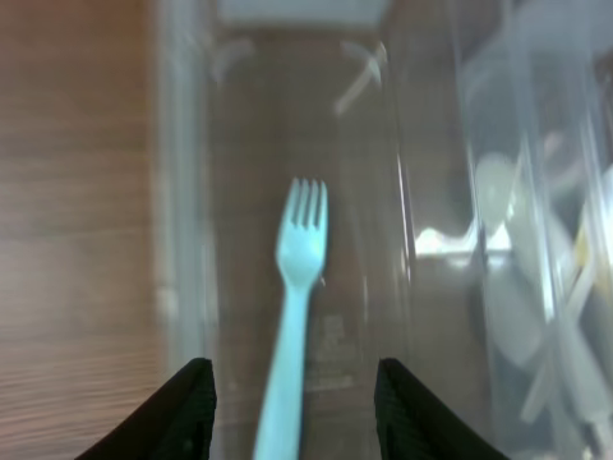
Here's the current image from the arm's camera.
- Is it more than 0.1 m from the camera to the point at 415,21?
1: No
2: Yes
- 2: Yes
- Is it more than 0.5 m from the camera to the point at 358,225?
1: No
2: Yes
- 1: No
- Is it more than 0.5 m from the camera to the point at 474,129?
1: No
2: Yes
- 1: No
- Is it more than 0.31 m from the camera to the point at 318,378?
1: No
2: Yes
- 1: No
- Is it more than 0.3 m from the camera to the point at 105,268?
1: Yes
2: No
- 2: No
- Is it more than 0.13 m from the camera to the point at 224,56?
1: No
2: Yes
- 2: Yes
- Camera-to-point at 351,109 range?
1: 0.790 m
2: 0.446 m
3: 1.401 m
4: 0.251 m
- 4: 0.251 m
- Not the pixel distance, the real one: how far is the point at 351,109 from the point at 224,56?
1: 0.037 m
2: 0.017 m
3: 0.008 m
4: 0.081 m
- 4: 0.081 m
